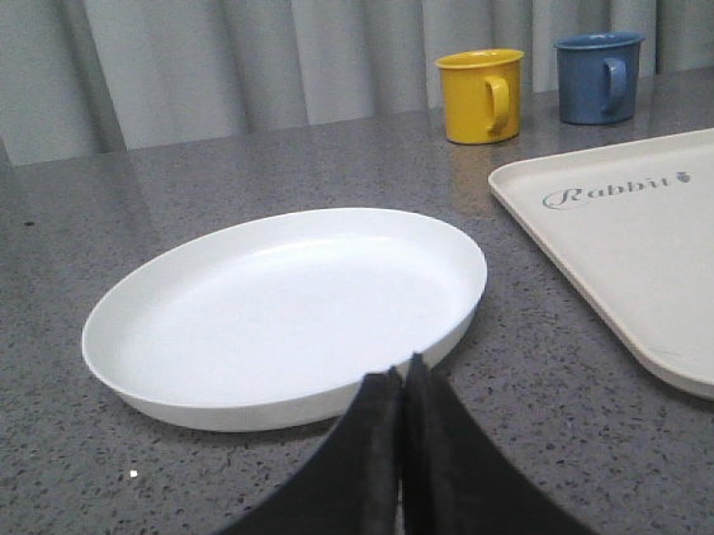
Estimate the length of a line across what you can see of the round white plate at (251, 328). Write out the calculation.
Real size ≈ 17.1 cm
Opposite edges: (85, 360), (485, 280)
Size in pixels = √((485 − 85)² + (360 − 280)²) = 408 px
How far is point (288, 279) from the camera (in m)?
0.35
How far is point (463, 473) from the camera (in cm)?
8.1
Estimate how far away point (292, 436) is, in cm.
23.0
